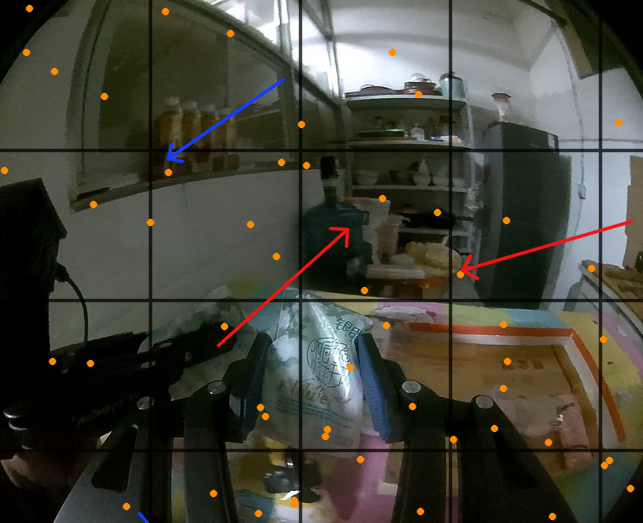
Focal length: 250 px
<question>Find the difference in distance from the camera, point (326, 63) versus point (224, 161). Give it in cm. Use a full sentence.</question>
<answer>Point (326, 63) sits deeper in the scene than point (224, 161), by 109.3 cm.</answer>
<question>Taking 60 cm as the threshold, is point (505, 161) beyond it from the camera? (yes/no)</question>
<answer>yes</answer>
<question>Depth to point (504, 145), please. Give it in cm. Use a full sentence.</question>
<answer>The estimated depth of point (504, 145) from the camera is 116.3 cm.</answer>
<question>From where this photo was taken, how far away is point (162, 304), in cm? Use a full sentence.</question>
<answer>The range from the camera to point (162, 304) is 42.0 cm.</answer>
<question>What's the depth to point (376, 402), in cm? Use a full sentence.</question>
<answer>The camera sees point (376, 402) at a depth of 7.8 cm.</answer>
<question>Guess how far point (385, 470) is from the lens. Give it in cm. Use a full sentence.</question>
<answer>The estimated depth of point (385, 470) from the camera is 16.3 cm.</answer>
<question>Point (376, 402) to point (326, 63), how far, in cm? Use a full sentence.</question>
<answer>distance from point (376, 402) to point (326, 63) is roughly 252.2 cm</answer>
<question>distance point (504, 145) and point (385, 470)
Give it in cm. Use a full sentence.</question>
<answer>Point (504, 145) and point (385, 470) sit about 191.8 cm from each other.</answer>
